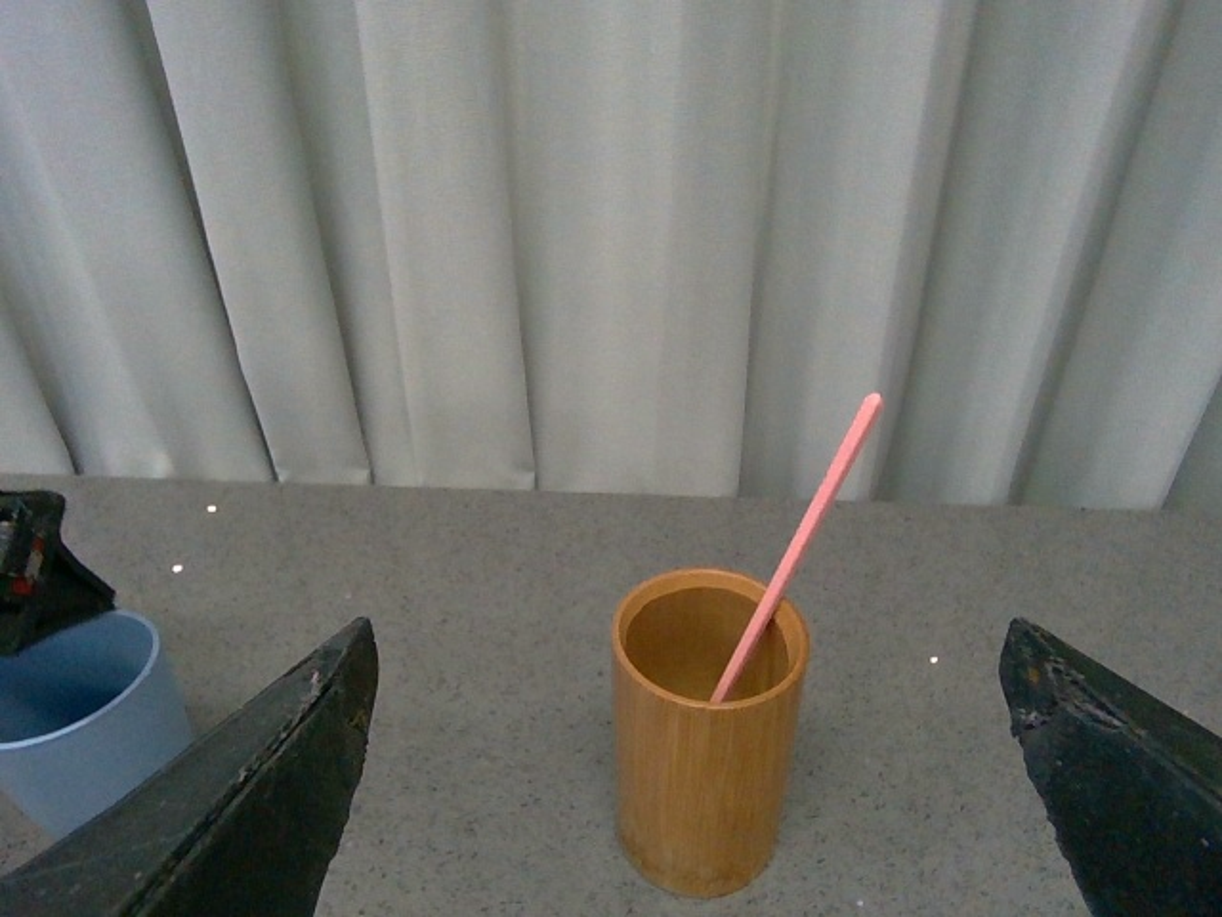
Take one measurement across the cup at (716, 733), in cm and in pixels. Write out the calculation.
True size ≈ 7.2 cm
Edges: (617, 733), (793, 733)
Apparent size = 793 - 617 = 176 px
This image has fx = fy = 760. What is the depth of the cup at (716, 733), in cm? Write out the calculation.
Depth = focal length × true size / apparent size = 760 × 7.2 / 176 = 31.1 cm
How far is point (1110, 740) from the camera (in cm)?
8.0
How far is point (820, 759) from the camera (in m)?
0.411
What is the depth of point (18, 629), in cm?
31.3
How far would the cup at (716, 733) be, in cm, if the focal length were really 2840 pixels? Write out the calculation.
Depth = focal length × true size / apparent size = 2840 × 7.2 / 176 = 116.2 cm
